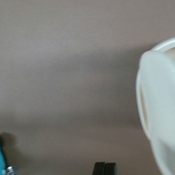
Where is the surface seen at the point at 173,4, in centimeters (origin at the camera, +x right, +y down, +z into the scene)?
(12.6, -12.2, 32.2)

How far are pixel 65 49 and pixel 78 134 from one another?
0.163 metres

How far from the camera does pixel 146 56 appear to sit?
0.220m

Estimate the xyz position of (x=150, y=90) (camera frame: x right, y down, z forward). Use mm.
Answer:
(61, 3, 215)

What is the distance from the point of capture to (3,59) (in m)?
0.493

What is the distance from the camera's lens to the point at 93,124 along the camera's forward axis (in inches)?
16.92

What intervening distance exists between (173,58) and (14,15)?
0.310 metres

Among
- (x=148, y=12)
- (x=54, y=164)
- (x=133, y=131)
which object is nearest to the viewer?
(x=148, y=12)

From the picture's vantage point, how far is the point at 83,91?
1.392 feet

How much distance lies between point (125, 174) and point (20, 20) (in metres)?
0.353

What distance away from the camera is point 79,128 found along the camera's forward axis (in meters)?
0.447

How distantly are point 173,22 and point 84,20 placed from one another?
0.490 ft

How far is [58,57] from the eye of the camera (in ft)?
1.421

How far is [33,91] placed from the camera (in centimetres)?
47.7

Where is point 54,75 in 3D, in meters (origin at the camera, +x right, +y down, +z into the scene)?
(-0.061, -0.023, 0.446)

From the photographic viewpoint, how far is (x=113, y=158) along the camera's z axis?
0.427 metres

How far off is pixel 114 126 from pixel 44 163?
19.6cm

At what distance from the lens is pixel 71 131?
457 millimetres

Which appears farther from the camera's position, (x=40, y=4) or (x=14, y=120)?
(x=14, y=120)

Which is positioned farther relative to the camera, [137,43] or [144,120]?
[137,43]

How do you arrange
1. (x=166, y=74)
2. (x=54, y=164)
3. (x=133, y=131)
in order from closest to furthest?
(x=166, y=74) < (x=133, y=131) < (x=54, y=164)

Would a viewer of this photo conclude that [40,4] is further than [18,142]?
No

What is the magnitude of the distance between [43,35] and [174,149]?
0.333 metres
